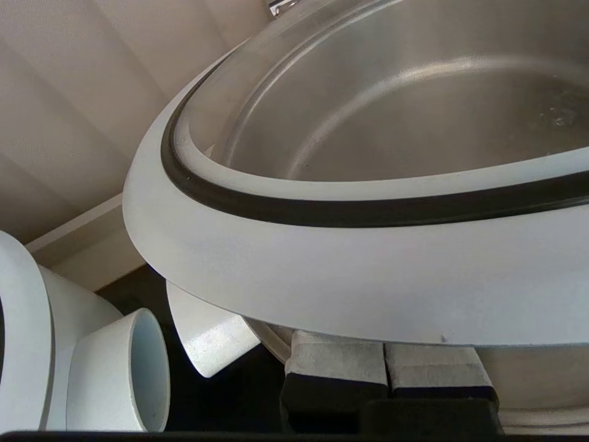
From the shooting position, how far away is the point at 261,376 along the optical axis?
0.977 feet

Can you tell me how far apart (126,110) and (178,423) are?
11.34 inches

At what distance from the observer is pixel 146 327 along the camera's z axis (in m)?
0.268

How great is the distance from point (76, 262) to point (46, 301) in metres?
0.204

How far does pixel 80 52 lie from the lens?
1.184 ft

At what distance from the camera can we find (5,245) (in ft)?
0.948

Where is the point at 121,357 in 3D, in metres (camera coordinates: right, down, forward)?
(-0.100, 0.080, 0.242)

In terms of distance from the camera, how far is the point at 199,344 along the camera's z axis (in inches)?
9.38

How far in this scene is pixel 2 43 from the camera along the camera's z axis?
340mm

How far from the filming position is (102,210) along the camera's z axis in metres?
0.429

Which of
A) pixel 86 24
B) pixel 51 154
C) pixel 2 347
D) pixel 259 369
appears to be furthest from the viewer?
pixel 51 154

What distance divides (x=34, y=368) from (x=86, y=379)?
0.089 feet

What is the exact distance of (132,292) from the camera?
1.275 ft

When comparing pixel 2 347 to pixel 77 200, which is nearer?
pixel 2 347

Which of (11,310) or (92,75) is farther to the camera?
(92,75)

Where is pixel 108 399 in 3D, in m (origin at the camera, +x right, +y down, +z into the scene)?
(-0.103, 0.100, 0.232)

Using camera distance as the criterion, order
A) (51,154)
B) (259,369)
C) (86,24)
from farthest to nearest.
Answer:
(51,154) > (86,24) > (259,369)

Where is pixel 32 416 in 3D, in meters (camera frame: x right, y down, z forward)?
(-0.130, 0.098, 0.211)

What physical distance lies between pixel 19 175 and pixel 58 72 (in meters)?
0.116

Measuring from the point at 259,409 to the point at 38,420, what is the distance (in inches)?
5.18

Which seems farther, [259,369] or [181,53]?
[181,53]

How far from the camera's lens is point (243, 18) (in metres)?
0.381

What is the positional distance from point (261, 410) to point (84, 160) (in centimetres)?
30.7
